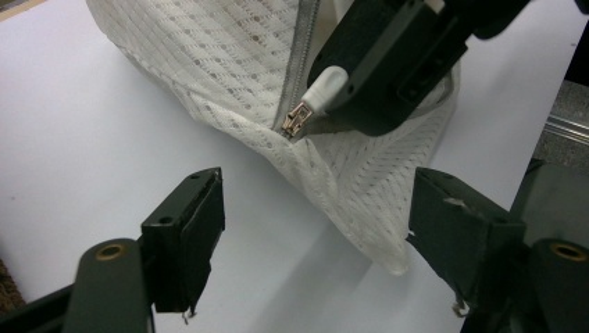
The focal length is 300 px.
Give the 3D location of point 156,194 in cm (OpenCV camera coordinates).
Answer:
(-8.3, 1.7, 18.0)

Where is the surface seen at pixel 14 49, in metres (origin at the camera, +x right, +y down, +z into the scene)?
(-0.274, -0.115, 0.294)

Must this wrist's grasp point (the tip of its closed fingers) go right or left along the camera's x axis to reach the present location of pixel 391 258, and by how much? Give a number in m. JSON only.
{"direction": "right", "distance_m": 0.035}

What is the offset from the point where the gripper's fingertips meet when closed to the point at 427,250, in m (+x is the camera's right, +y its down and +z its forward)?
(0.028, 0.016, -0.028)

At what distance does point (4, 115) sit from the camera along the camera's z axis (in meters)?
0.234

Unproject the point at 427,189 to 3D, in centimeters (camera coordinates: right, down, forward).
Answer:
(3.8, 0.7, 8.7)

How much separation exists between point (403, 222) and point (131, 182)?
16.1cm

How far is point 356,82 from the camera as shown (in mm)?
95

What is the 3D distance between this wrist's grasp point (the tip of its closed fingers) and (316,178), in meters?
0.004

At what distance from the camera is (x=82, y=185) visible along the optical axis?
0.619 feet

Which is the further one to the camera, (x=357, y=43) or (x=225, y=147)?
(x=225, y=147)

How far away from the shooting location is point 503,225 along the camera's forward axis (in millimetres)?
63

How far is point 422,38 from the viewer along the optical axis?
8.6 centimetres

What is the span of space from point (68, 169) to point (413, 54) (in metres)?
0.216

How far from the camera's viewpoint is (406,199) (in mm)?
156

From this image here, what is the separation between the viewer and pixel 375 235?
14.2 centimetres

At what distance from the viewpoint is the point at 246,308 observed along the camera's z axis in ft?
0.449

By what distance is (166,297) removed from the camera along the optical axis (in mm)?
65

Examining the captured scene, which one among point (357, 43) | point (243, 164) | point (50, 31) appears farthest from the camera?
point (50, 31)

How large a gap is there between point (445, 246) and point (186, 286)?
0.064 m

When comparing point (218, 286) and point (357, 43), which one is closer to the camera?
point (357, 43)

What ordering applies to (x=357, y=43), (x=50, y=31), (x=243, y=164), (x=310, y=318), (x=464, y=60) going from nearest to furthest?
(x=357, y=43)
(x=310, y=318)
(x=243, y=164)
(x=464, y=60)
(x=50, y=31)

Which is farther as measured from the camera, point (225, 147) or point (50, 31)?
point (50, 31)

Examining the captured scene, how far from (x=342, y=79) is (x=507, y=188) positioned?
0.122 metres

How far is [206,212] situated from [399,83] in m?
0.067

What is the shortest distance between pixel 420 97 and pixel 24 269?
0.208m

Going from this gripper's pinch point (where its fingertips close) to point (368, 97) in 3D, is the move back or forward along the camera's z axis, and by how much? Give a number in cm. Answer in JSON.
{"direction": "back", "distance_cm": 2.1}
